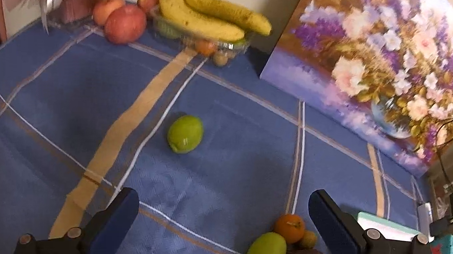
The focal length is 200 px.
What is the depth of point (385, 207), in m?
0.28
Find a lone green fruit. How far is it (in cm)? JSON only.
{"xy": [184, 134], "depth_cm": 21.9}
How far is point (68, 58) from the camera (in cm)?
25.5
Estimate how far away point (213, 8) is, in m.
0.31
